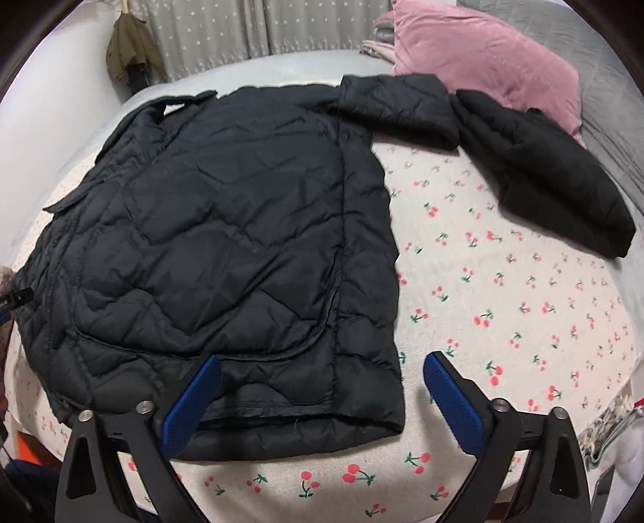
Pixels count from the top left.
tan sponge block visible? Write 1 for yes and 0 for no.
0
